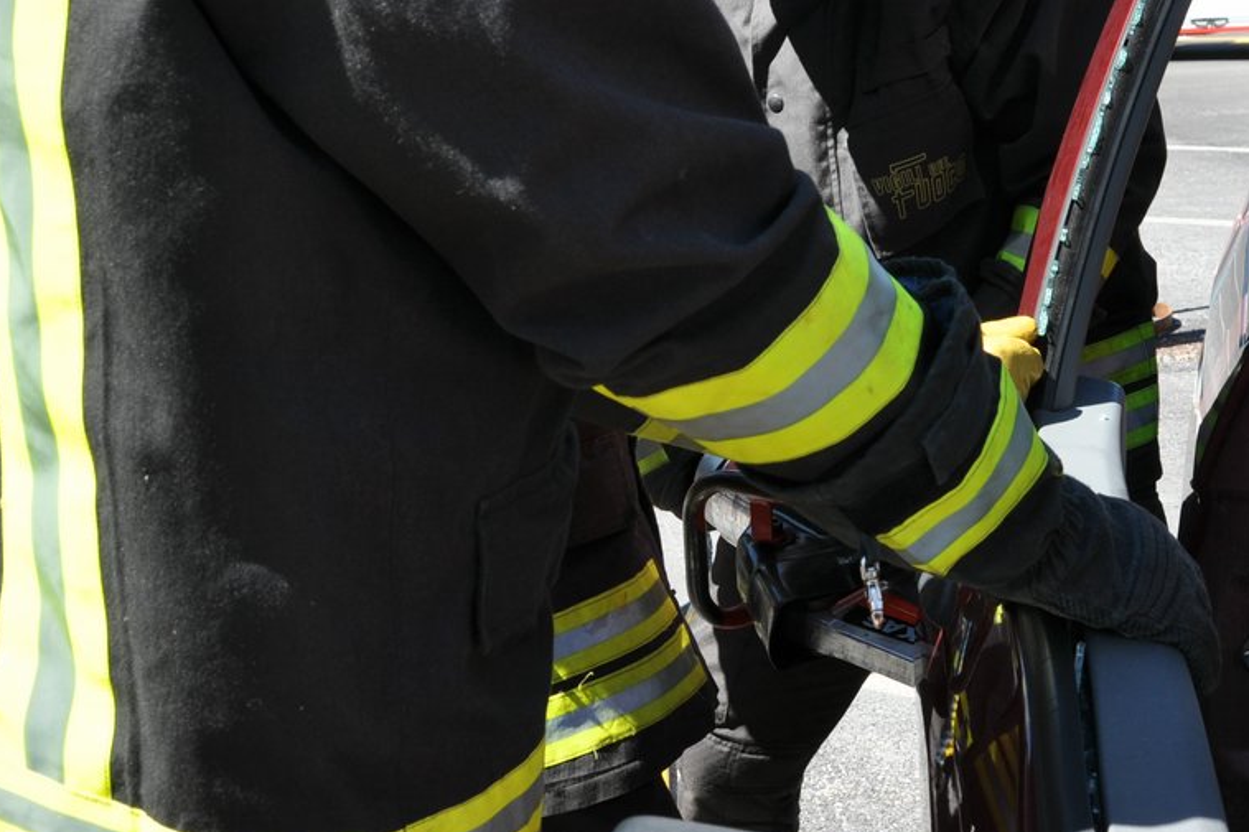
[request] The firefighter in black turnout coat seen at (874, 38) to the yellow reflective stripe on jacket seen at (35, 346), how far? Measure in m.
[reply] Best guess: 1.09 metres.
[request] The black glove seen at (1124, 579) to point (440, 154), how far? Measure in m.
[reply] Best guess: 0.56 metres.
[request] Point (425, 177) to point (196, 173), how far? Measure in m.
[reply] Best guess: 0.13 metres.
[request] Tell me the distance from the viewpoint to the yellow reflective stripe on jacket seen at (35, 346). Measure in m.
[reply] Somewhere near 1.33 metres.
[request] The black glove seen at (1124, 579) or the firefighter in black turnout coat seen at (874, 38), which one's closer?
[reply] The black glove sits closer.
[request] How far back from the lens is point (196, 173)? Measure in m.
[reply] Point (196, 173) sits about 1.28 metres away.
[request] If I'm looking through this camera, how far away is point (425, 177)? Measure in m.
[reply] Maybe 1.28 metres.
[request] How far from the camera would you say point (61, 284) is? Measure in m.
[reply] I'd say 1.31 metres.
